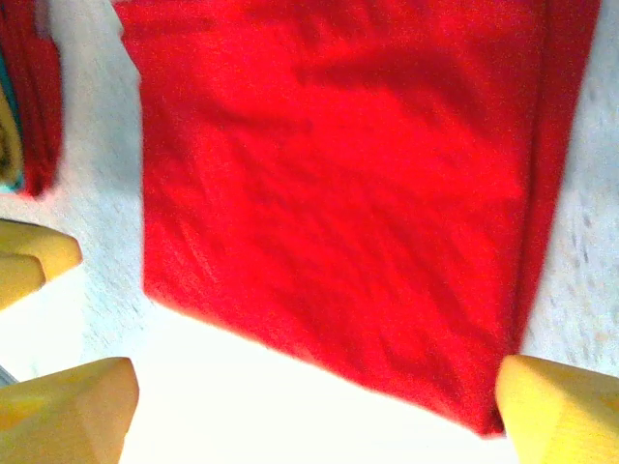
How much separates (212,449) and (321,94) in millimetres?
270

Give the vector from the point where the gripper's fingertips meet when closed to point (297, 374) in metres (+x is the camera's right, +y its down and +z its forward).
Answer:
(-0.010, 0.050, 0.138)

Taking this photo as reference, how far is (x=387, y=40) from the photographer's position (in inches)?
6.42

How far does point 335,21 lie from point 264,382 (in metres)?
0.213

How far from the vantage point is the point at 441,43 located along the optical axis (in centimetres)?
15.2

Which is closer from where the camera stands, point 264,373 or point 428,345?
point 428,345

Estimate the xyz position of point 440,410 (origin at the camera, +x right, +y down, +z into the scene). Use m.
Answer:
(0.057, 0.077, 0.165)

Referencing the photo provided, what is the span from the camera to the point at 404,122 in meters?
0.161

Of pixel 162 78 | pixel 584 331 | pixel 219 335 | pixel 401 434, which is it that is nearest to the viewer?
pixel 584 331

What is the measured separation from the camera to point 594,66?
0.435 ft

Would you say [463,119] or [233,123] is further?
[233,123]

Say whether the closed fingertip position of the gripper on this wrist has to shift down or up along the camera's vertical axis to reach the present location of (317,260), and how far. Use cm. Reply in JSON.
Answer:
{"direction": "up", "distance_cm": 2.2}

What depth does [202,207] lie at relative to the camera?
22.9 centimetres

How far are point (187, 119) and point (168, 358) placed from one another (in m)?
0.189

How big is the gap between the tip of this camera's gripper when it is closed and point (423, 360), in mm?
89

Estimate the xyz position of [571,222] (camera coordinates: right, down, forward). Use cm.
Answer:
(9.9, -0.5, 14.3)

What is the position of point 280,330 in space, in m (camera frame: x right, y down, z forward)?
(-0.016, 0.051, 0.206)

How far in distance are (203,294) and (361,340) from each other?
10.6 cm

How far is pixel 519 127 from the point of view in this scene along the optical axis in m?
0.138

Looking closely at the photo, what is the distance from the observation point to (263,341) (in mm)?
214

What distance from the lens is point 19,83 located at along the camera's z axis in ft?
1.029

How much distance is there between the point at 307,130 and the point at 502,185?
0.311ft

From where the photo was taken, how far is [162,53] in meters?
0.237

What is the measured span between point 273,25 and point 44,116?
0.831 feet

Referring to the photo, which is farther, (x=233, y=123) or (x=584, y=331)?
(x=233, y=123)

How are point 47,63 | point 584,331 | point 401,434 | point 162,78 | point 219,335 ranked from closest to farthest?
point 584,331
point 401,434
point 162,78
point 219,335
point 47,63

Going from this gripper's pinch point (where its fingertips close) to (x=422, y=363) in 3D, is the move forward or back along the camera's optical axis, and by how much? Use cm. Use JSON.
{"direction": "forward", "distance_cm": 7.3}
